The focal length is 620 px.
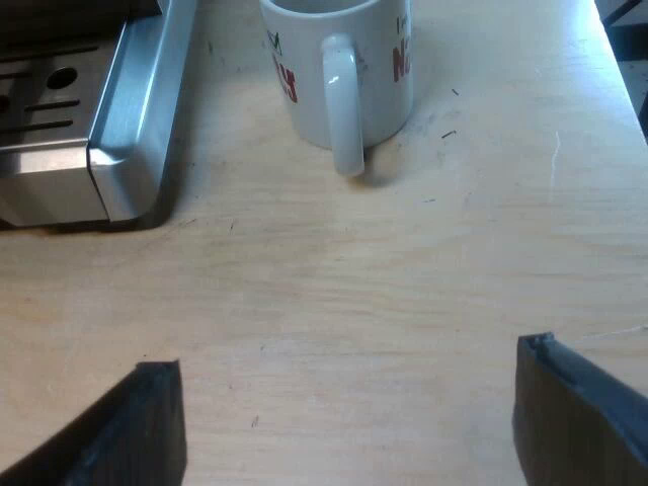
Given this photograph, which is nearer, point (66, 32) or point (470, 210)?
point (470, 210)

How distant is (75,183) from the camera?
0.329m

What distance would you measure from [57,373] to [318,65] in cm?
20.6

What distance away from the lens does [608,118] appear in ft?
1.192

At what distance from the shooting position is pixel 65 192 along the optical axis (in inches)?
13.15

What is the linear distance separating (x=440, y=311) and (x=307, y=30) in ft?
0.503

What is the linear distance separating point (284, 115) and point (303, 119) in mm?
36

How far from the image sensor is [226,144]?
0.394m

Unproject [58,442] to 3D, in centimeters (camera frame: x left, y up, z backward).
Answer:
(3.5, -2.4, -8.0)

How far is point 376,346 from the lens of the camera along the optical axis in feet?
0.986

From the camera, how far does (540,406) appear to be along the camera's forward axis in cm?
10.1

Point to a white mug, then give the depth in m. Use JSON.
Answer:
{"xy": [338, 66], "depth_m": 0.298}

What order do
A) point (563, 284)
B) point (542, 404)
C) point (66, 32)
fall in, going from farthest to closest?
point (66, 32), point (563, 284), point (542, 404)

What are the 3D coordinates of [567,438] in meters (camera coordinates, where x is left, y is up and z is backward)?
(-0.035, -0.027, -0.092)

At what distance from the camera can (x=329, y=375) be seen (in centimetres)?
29.6

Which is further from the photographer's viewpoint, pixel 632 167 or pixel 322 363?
pixel 632 167

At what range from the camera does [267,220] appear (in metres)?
0.354

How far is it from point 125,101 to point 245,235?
0.328 feet
